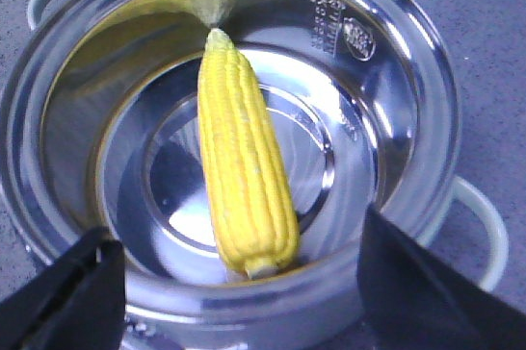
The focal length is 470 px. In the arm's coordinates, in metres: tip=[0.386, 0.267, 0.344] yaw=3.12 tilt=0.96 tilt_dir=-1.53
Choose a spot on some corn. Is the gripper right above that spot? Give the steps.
Corn: pixel (248, 189)
Where the gripper would land: (265, 334)
Error right in the picture ≈ -0.007 m
Error up in the picture ≈ 0.079 m
Picture right, in the arm's axes = (cos(yaw), sin(yaw)) = (cos(3.12), sin(3.12)) = (-1.000, 0.022)
Picture up, in the arm's axes = (-sin(yaw), cos(yaw)) = (-0.022, -1.000)
Move = error right * picture right + error up * picture up = -0.007 * (-1.000, 0.022) + 0.079 * (-0.022, -1.000) = (0.005, -0.079) m
Goal = tip + move = (0.386, 0.267) + (0.005, -0.079) = (0.391, 0.188) m
Length of the move = sqrt(0.005^2 + (-0.079)^2) = 0.079 m
Lined up (within 0.02 m)? 0.079 >= 0.02, so no
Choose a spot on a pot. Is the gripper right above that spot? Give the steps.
Pot: pixel (95, 134)
Where the gripper would land: (265, 334)
Error right in the picture ≈ -0.106 m
Error up in the picture ≈ 0.135 m
Picture right, in the arm's axes = (cos(yaw), sin(yaw)) = (cos(3.12), sin(3.12)) = (-1.000, 0.022)
Picture up, in the arm's axes = (-sin(yaw), cos(yaw)) = (-0.022, -1.000)
Move = error right * picture right + error up * picture up = -0.106 * (-1.000, 0.022) + 0.135 * (-0.022, -1.000) = (0.103, -0.137) m
Goal = tip + move = (0.386, 0.267) + (0.103, -0.137) = (0.489, 0.130) m
Length of the move = sqrt(0.103^2 + (-0.137)^2) = 0.171 m
Lined up (within 0.02 m)? 0.171 >= 0.02, so no
